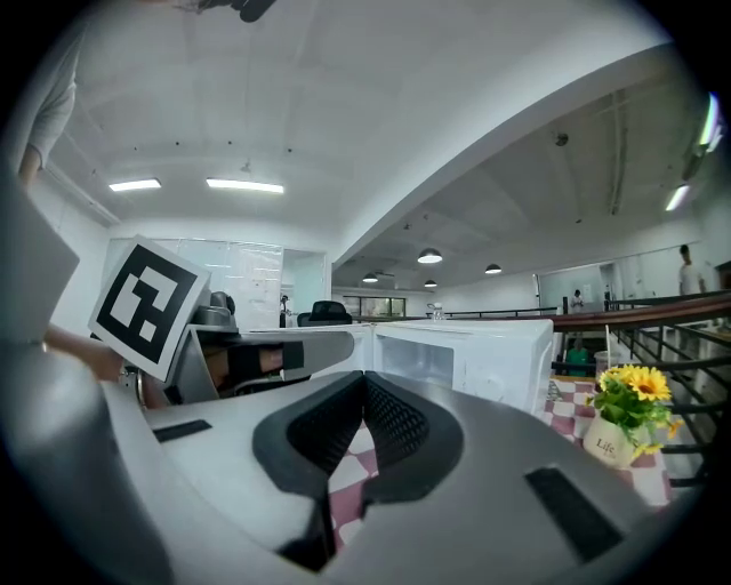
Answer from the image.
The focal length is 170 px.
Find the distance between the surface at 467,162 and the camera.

Approximately 1.018 meters.

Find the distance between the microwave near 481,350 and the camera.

Approximately 0.214 meters.

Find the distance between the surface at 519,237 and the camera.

Approximately 3.954 meters.

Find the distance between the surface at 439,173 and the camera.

Approximately 1.183 meters.

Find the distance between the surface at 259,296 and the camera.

Approximately 3.034 meters.

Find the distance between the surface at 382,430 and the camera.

Approximately 0.084 meters.

